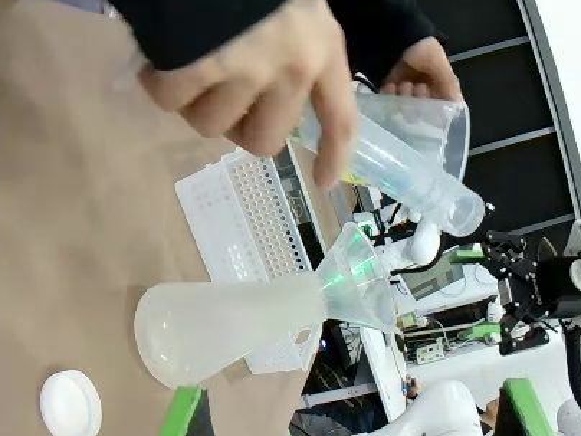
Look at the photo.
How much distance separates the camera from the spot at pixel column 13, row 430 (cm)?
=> It's roughly 28.3 centimeters from the lens.
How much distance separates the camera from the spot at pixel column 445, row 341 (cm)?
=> It's roughly 474.7 centimeters from the lens.
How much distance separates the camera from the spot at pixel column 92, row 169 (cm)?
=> It's roughly 46.7 centimeters from the lens.
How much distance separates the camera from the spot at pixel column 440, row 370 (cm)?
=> It's roughly 456.0 centimeters from the lens.
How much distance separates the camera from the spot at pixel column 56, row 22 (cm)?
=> It's roughly 46.4 centimeters from the lens.
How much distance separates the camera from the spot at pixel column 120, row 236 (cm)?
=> It's roughly 48.0 centimeters from the lens.
